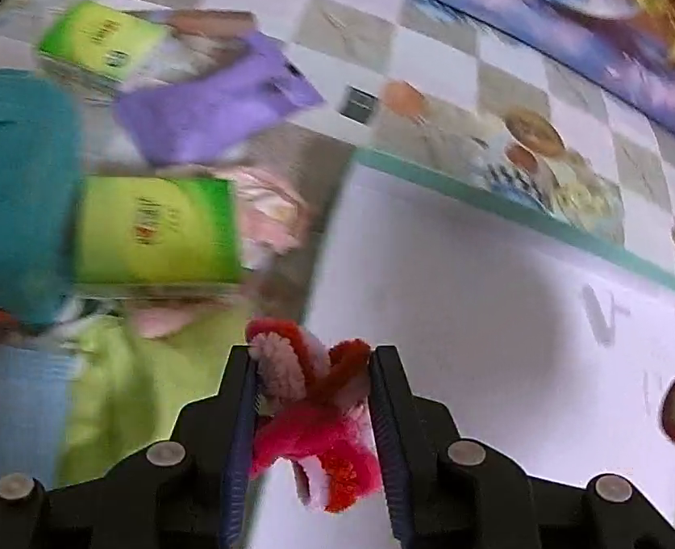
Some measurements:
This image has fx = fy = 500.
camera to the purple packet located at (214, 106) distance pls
Approximately 9.0 inches.
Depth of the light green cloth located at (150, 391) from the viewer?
Roughly 6.8 inches.
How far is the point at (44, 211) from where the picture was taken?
Approximately 5.3 inches.
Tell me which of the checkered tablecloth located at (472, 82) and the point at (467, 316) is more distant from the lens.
The checkered tablecloth located at (472, 82) is further.
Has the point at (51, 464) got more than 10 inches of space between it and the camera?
No.
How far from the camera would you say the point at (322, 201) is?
It's 10.1 inches away.
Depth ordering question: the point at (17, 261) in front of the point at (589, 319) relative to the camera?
Yes.
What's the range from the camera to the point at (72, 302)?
Roughly 7.0 inches.
